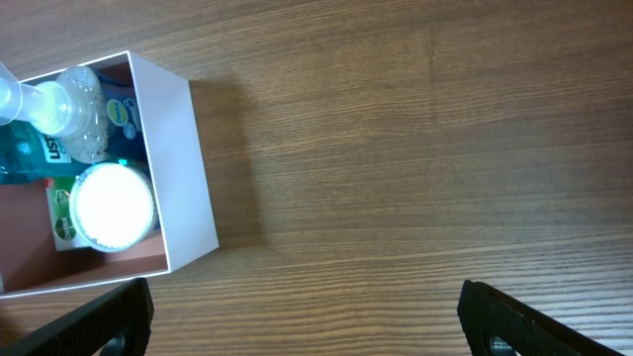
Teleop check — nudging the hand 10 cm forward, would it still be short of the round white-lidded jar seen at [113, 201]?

Yes.

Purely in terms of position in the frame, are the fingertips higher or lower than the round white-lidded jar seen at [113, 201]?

Lower.

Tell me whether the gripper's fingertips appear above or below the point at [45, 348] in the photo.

Above.

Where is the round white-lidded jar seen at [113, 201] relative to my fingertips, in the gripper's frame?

Left by 0.18 m / down by 0.07 m / forward by 0.18 m.

